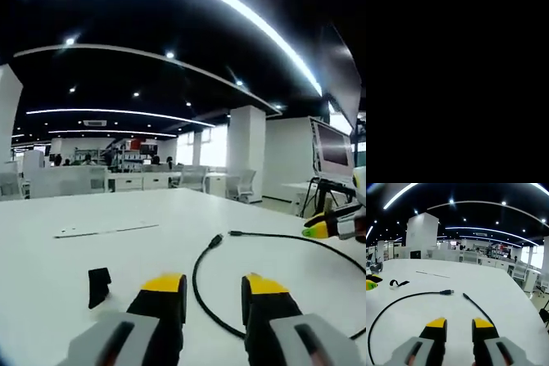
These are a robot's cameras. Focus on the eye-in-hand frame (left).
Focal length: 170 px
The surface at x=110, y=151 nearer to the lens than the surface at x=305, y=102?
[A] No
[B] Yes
[A] No
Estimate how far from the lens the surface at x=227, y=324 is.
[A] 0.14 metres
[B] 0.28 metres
[A] 0.14 metres
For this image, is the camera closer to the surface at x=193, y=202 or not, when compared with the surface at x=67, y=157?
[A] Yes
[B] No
[A] Yes
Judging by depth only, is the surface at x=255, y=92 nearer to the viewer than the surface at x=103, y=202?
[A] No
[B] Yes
[A] No
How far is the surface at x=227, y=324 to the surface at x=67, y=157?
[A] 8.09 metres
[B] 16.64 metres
[A] 8.09 metres
